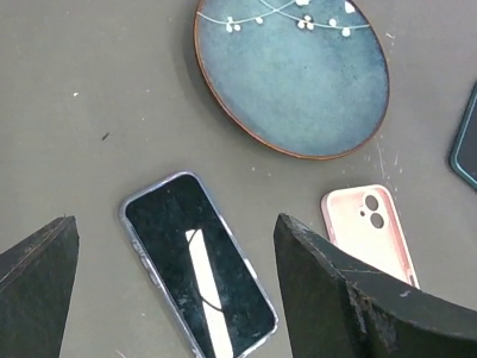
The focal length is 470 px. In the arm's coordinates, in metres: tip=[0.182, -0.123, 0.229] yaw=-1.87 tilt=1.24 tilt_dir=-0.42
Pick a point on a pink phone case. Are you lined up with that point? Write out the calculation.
Pink phone case: pixel (362, 221)
Where the gripper would land if lowered vertically: (83, 288)
Offset right in the image ~ 0.256 m
Offset up in the image ~ 0.069 m
Image right, in the arm's axes = (cos(yaw), sin(yaw)) = (cos(-1.87), sin(-1.87)) = (-0.295, -0.956)
Image up, in the arm's axes = (-sin(yaw), cos(yaw)) = (0.956, -0.295)
Move = offset right * image right + offset up * image up = 0.256 * (-0.295, -0.956) + 0.069 * (0.956, -0.295) = (-0.010, -0.265) m
New position = tip + move = (0.182, -0.123) + (-0.010, -0.265) = (0.172, -0.388) m
Length of the move = sqrt((-0.010)**2 + (-0.265)**2) = 0.265 m
Lined up (within 0.02 m)? 0.265 >= 0.02, so no
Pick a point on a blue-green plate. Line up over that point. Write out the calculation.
Blue-green plate: pixel (293, 63)
Where the gripper would land if lowered vertically: (83, 288)
Offset right in the image ~ 0.188 m
Offset up in the image ~ 0.219 m
Image right, in the arm's axes = (cos(yaw), sin(yaw)) = (cos(-1.87), sin(-1.87)) = (-0.295, -0.956)
Image up, in the arm's axes = (-sin(yaw), cos(yaw)) = (0.956, -0.295)
Move = offset right * image right + offset up * image up = 0.188 * (-0.295, -0.956) + 0.219 * (0.956, -0.295) = (0.154, -0.244) m
New position = tip + move = (0.182, -0.123) + (0.154, -0.244) = (0.336, -0.367) m
Length of the move = sqrt(0.154**2 + (-0.244)**2) = 0.289 m
Lined up before the move (within 0.02 m)? 0.289 >= 0.02, so no
